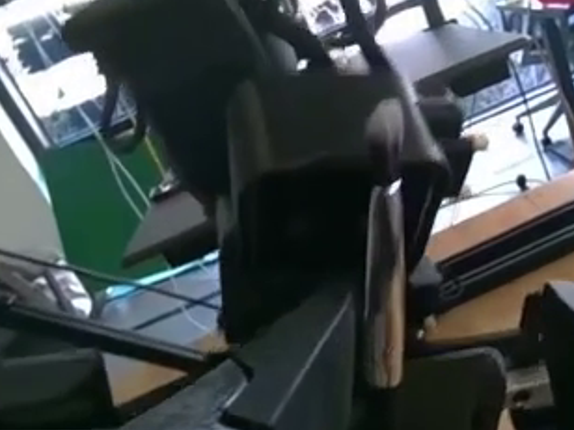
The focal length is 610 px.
From where this photo was taken, how far away is the point at (433, 43)? Reply in plain English. Answer: The depth of the point at (433, 43) is 1.260 meters.
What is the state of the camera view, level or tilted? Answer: Noticeably tilted
How far off is the point at (535, 170) from whoever took this picture? Reply in plain English. Answer: In this image, the depth of the point at (535, 170) is roughly 2.672 meters.
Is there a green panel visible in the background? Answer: Yes, a green panel is visible in the background.
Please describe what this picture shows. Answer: The picture shows a tilted, slightly blurred close view of dark mechanical equipment, with grey flat surfaces, cables, a green panel and bright windows behind it.
depth from camera for the point seen at (382, 296)
Reply in plain English. Answer: Looking through the camera, the point seen at (382, 296) is about 0.113 meters away.
